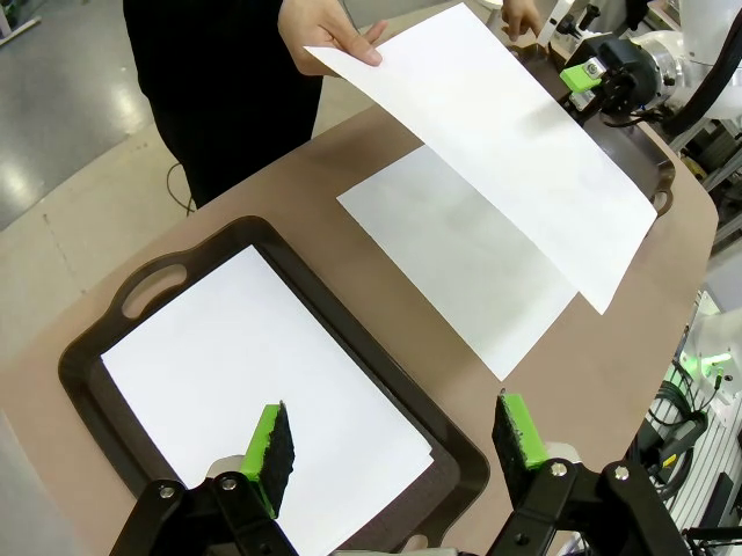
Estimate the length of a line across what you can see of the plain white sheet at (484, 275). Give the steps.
True span ≈ 29.5 cm
Edge pixels: (387, 167), (540, 337)
Span in the image = √((540 − 387)² + (337 − 167)²) = 229 px
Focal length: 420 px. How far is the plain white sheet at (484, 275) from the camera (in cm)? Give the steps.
Distance from the camera = focal length × true span ÷ span in the image = 420 × 29.5 ÷ 229 = 54.1 cm
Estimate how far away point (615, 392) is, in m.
0.496
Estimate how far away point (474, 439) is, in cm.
43.6
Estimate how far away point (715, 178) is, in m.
1.537
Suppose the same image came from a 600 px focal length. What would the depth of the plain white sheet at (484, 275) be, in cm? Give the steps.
Distance from the camera = focal length × true span ÷ span in the image = 600 × 29.5 ÷ 229 = 77.3 cm
